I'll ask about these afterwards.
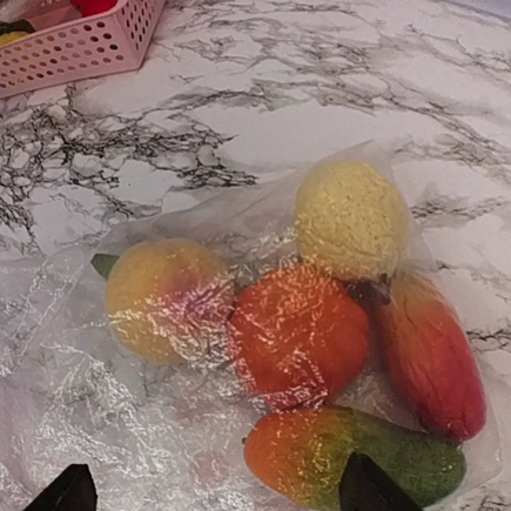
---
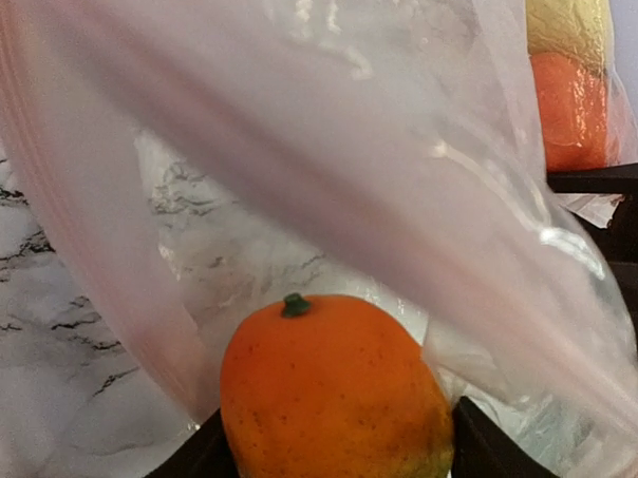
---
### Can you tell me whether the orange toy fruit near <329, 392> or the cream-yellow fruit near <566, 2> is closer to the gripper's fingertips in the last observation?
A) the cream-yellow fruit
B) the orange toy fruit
B

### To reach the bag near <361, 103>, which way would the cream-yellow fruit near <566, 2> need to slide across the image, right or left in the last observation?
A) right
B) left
B

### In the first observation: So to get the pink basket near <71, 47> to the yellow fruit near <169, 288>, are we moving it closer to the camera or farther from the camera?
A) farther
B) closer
B

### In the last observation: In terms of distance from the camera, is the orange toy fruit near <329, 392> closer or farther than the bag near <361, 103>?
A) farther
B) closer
B

